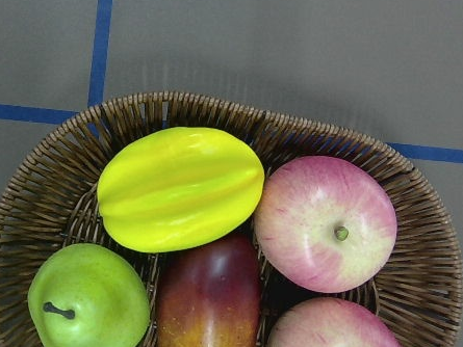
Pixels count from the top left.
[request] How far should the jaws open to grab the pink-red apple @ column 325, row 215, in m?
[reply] I'd say 0.083 m.
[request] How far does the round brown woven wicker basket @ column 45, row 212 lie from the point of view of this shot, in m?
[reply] 0.315 m, roughly.
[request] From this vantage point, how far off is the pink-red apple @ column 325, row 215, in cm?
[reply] The camera is 27.4 cm from the pink-red apple @ column 325, row 215.
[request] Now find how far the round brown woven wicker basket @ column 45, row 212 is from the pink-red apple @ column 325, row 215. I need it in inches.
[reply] Just about 6.9 in.
